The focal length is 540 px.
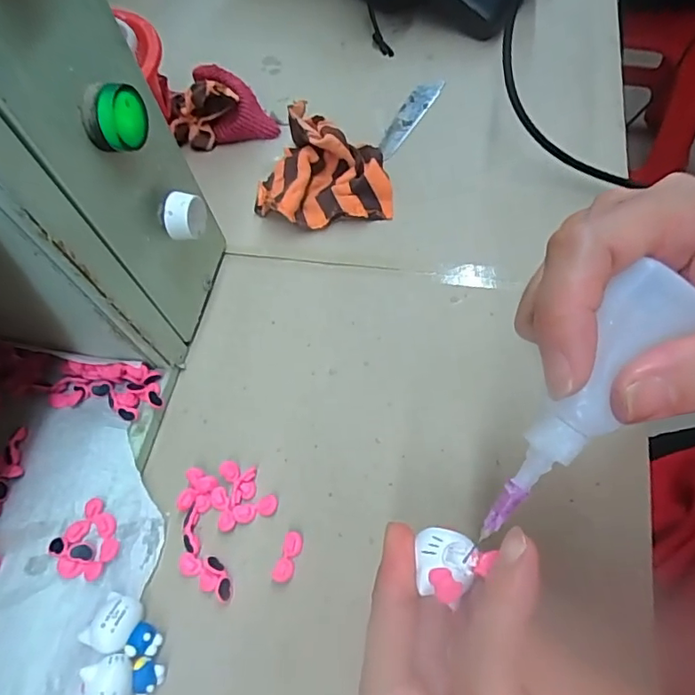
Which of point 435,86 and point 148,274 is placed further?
point 435,86

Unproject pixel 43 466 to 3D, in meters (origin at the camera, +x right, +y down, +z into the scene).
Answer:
(-0.169, 0.066, 0.298)

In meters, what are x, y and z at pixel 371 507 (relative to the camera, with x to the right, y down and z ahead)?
(0.013, 0.085, 0.283)

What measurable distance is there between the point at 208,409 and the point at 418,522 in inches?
5.51

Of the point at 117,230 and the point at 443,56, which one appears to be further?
the point at 443,56

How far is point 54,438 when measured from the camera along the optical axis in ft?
1.00

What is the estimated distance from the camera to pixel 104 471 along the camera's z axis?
29.5 cm

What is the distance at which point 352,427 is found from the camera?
0.31 meters

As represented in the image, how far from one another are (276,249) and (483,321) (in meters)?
0.15

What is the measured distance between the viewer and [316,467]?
29.3cm

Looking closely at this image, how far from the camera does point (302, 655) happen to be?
256 millimetres

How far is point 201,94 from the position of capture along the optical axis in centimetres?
41.6

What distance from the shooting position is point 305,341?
340mm

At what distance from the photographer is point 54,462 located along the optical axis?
29.8cm

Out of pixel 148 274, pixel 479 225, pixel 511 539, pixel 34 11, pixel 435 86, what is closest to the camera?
pixel 511 539

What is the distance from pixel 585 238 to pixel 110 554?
26.5 cm

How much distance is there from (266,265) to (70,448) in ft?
0.55

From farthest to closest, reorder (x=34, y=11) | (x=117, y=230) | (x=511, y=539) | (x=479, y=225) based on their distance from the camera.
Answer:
(x=479, y=225), (x=117, y=230), (x=34, y=11), (x=511, y=539)

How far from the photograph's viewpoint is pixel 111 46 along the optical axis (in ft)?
0.81

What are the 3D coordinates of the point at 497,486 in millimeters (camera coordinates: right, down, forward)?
(79, 73, 282)

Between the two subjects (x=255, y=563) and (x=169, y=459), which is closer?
(x=255, y=563)

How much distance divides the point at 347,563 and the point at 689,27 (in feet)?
3.28

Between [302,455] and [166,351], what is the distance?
0.336ft
